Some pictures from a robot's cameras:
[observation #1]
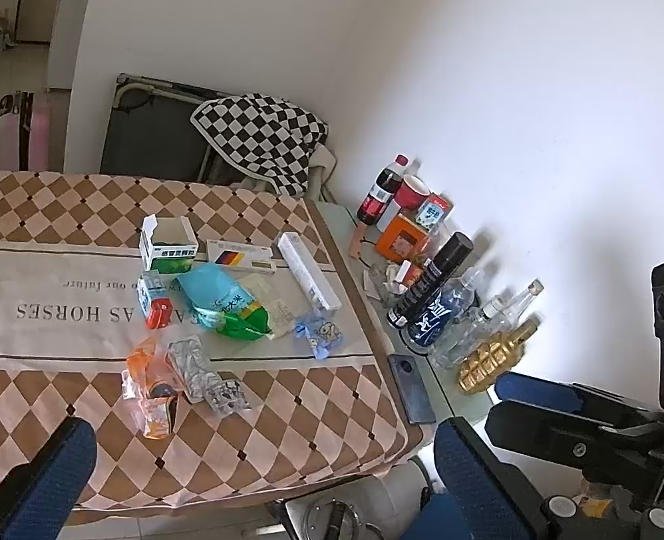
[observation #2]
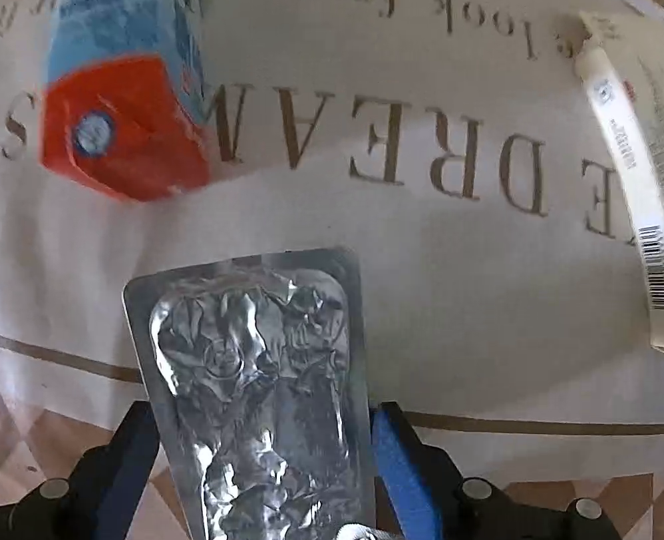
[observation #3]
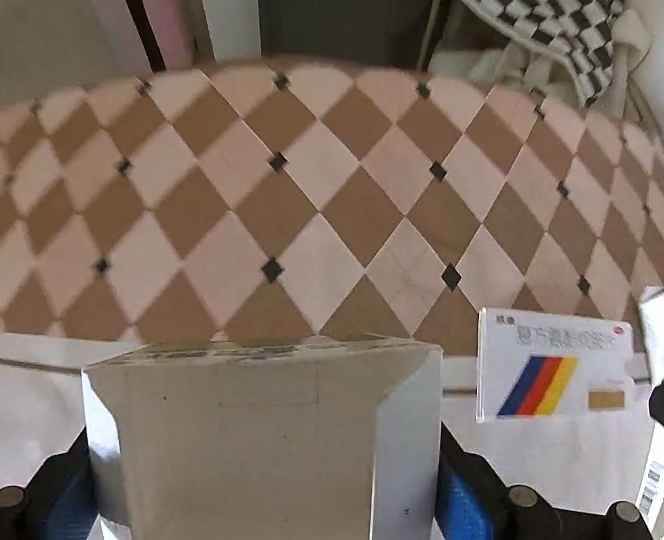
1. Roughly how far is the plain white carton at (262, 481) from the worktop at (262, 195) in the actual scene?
260 millimeters
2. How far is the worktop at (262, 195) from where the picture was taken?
312 millimeters
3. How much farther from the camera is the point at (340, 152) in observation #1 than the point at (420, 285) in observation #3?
1139 millimeters
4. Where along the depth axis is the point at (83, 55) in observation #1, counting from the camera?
1112 millimeters
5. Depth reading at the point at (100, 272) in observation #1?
622 millimeters
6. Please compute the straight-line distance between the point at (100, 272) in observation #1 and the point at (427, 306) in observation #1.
643 millimeters
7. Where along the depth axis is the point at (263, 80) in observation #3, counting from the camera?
354 millimeters
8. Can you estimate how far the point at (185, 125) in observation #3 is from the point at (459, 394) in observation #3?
314 millimeters
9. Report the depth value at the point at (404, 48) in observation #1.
1138 millimeters
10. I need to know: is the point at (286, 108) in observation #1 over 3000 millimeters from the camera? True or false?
false
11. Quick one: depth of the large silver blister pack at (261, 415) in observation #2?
103 millimeters
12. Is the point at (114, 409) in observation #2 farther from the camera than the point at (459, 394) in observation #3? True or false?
false
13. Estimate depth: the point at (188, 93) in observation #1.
1306 millimeters
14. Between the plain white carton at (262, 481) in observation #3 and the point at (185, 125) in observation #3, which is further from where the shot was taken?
the point at (185, 125) in observation #3
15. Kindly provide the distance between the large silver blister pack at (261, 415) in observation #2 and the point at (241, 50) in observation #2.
106 millimeters
